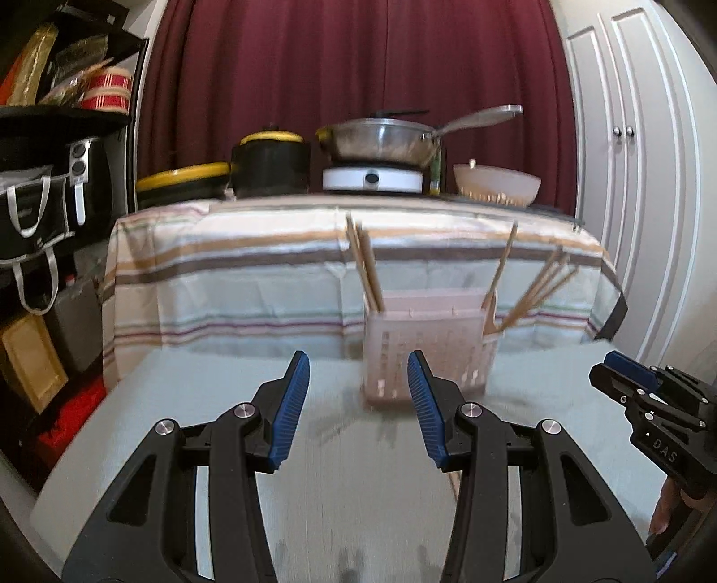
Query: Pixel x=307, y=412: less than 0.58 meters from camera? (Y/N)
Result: Y
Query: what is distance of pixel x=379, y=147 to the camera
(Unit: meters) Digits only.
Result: 0.535
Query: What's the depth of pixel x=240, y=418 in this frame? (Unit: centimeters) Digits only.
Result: 7.2
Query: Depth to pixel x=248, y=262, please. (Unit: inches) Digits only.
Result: 19.4
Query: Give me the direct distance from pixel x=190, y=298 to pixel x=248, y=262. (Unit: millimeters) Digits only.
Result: 163
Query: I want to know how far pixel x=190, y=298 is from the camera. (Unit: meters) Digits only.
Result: 0.504
